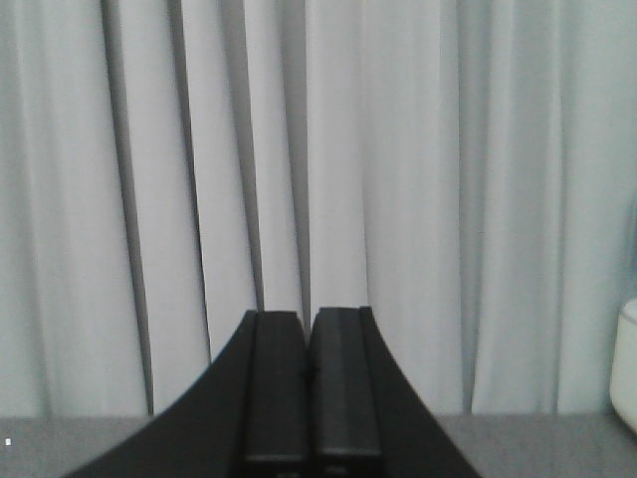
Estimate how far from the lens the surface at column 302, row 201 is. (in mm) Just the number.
707

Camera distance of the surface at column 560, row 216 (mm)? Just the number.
711

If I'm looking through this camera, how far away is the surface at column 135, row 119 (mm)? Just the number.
685

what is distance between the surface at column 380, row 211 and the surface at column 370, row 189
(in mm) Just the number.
36

